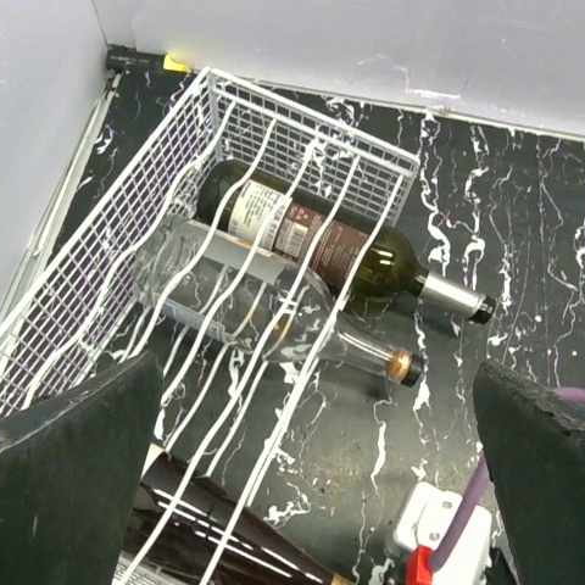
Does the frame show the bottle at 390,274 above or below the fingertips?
above
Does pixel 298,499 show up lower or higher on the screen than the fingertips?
lower
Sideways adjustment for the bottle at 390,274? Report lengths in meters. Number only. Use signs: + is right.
+0.066
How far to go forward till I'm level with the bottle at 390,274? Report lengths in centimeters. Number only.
24.6
